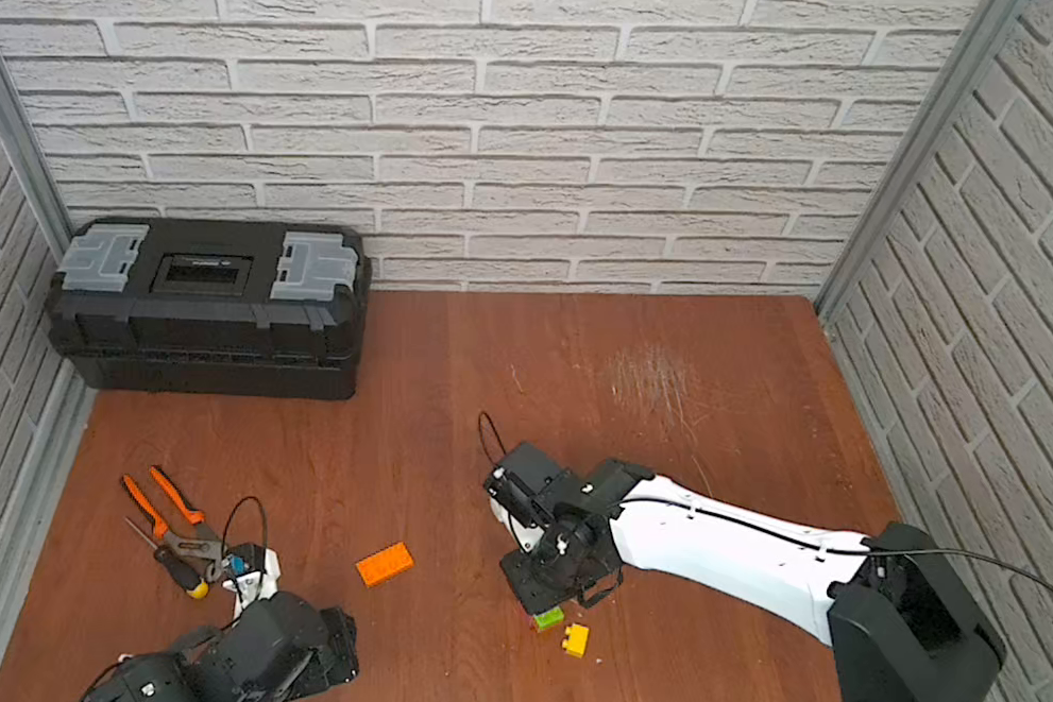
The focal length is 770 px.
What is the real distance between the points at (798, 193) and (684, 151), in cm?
19.6
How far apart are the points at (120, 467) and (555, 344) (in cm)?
65.1
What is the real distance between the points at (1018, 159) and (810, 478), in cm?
44.3
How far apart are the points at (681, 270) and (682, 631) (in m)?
0.580
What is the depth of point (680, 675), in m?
0.869
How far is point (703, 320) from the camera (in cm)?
122.1
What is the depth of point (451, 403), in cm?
110.8
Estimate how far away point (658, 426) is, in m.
1.086
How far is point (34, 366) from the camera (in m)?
1.102
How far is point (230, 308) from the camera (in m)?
0.986
